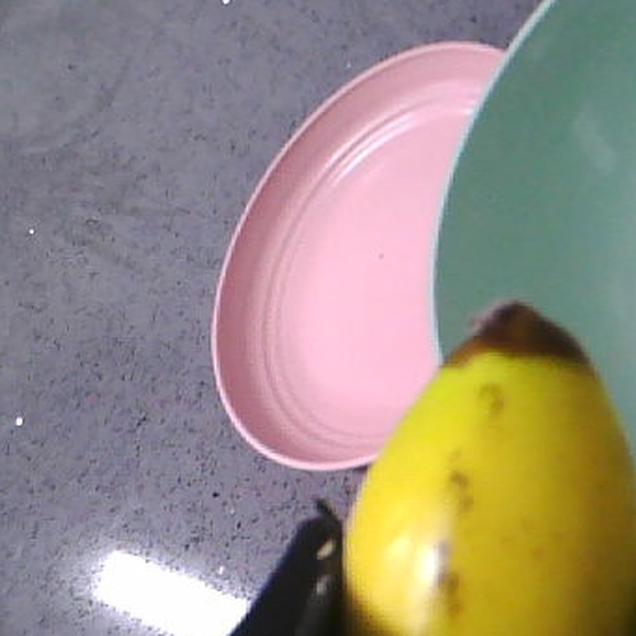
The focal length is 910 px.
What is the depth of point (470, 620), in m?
0.088
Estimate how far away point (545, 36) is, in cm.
27.9
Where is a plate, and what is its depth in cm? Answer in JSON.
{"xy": [321, 321], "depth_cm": 43.3}
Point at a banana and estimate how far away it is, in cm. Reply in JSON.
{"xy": [491, 629], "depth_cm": 8.8}
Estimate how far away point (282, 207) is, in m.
0.468
